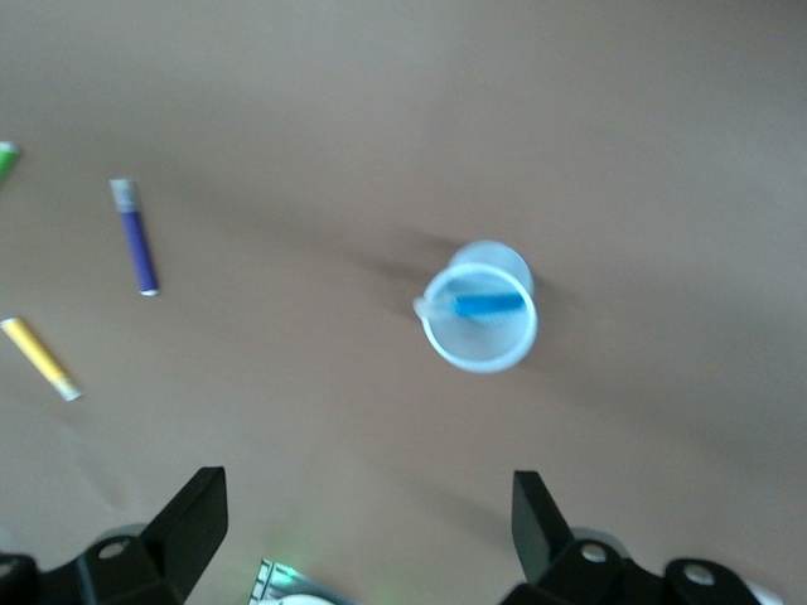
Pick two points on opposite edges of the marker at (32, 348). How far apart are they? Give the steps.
True span ~ 13.4 cm
Edge pixels: (8, 319), (75, 398)
Span in the image = sqrt((75 - 8)**2 + (398 - 319)**2) = 104 px
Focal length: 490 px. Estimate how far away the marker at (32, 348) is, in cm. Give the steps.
Depth = focal length * true span / span in the image = 490 * 13.4 / 104 = 63.1 cm
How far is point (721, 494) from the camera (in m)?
0.489
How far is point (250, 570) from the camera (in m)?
0.700
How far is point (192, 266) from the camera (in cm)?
55.0
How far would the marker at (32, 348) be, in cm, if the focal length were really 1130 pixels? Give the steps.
Depth = focal length * true span / span in the image = 1130 * 13.4 / 104 = 145.6 cm
